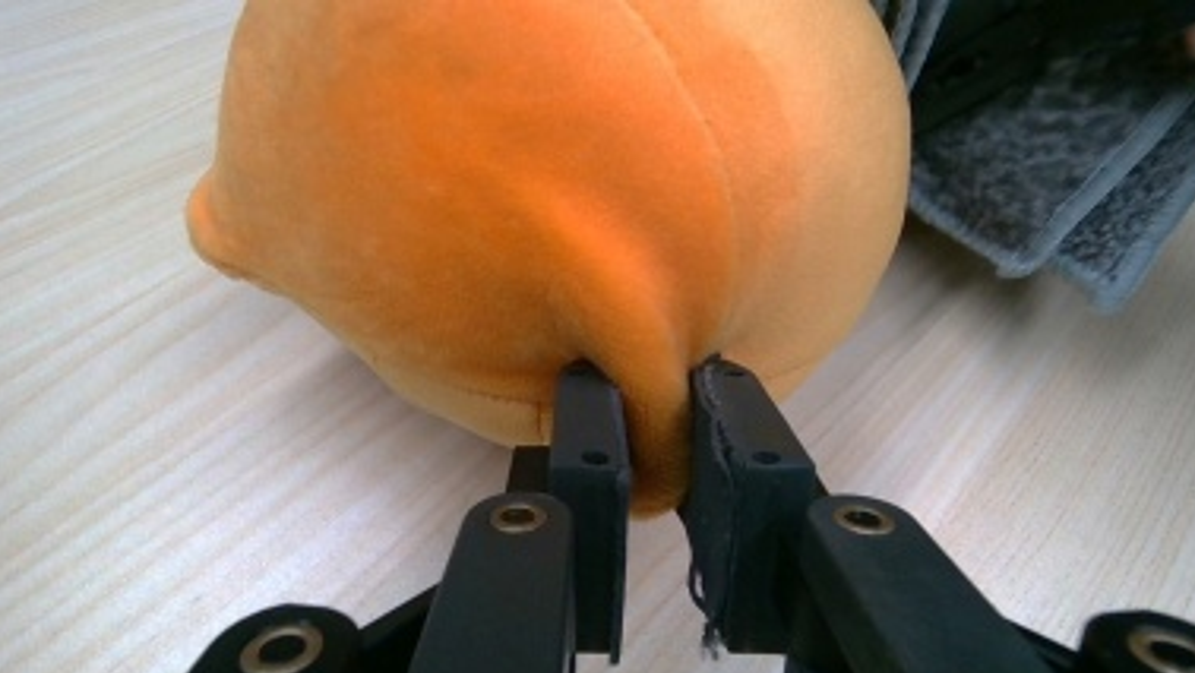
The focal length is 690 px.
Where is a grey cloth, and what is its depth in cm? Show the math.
Position in the image: (1063, 175)
Endpoints: (1008, 88), (1183, 214)
Size in the image = √((1183 − 1008)² + (214 − 88)²) = 216 px
Physical size ≈ 4.8 cm
Distance from the camera = focal length × physical size ÷ size in the image = 690 × 4.8 ÷ 216 = 15.3 cm
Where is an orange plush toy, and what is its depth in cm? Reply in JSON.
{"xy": [539, 181], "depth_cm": 8.3}
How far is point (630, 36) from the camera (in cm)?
7.9
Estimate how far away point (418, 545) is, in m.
0.151
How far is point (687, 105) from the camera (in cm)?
8.1
